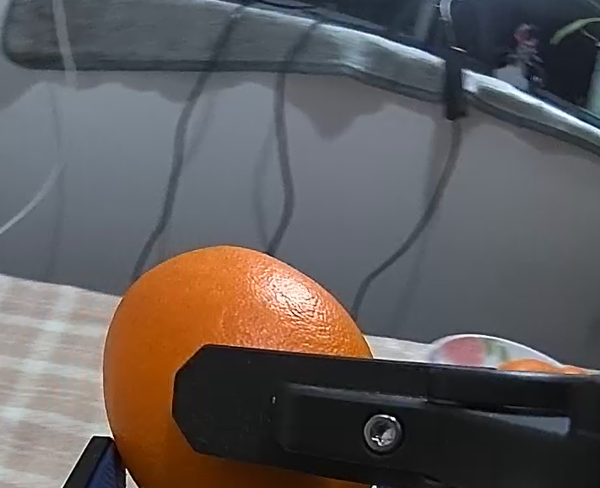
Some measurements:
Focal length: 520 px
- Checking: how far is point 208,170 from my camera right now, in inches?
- Approximately 19.1 inches.
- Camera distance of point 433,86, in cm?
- The camera is 46.3 centimeters from point 433,86.
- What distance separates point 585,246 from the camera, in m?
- The camera is 0.574 meters from point 585,246.
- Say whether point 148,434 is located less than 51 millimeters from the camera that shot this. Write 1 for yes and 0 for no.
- 0
